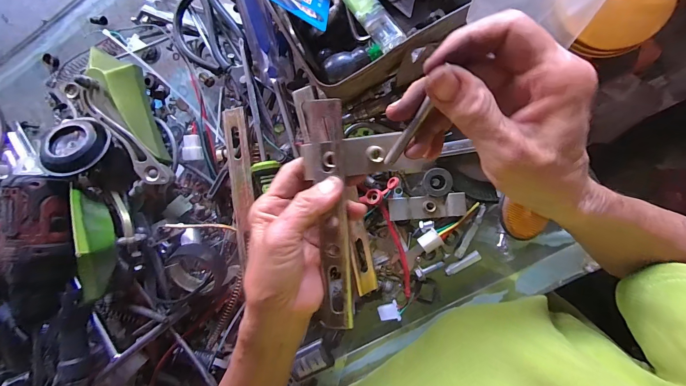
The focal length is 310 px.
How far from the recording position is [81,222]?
27.8 centimetres

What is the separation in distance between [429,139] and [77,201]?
328 millimetres

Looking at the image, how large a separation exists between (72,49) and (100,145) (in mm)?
164

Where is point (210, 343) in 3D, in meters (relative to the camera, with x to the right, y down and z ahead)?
(-0.152, 0.174, 0.357)

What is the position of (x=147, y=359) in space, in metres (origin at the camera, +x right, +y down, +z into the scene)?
(-0.225, 0.192, 0.357)

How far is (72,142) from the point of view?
0.310 meters

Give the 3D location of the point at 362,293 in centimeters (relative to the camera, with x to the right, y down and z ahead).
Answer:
(1.8, 9.7, 29.9)

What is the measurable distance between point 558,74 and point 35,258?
45.4 centimetres

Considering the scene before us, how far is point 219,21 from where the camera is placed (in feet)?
1.083

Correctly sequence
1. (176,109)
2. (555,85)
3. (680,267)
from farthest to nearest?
(176,109), (680,267), (555,85)

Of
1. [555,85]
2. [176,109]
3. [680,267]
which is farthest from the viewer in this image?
[176,109]

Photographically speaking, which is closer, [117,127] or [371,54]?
[371,54]

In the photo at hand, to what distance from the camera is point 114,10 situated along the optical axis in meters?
0.363

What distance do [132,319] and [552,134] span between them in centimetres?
44.5

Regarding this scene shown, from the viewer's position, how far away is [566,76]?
0.149 metres

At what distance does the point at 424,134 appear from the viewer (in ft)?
0.627

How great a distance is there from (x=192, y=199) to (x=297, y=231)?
0.646 feet

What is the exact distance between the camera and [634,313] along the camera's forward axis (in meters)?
0.232

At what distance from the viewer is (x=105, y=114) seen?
1.014 feet

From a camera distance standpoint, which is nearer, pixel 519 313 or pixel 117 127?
pixel 519 313

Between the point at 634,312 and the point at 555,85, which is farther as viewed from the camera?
the point at 634,312

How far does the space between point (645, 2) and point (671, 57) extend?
0.224 m

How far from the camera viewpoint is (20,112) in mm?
455
